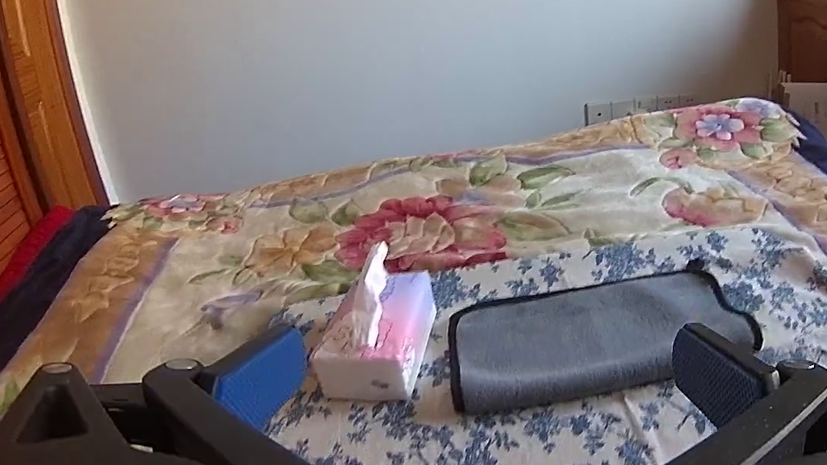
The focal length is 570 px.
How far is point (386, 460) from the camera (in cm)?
44.6
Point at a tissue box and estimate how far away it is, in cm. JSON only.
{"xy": [377, 335], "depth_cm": 52.3}
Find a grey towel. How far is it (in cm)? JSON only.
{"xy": [591, 341], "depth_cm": 55.7}
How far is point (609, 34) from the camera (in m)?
1.807
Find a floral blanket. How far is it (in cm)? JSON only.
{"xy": [565, 186], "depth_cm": 98.7}
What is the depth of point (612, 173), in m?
0.994
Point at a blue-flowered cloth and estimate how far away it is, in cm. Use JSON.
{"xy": [511, 440], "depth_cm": 45.4}
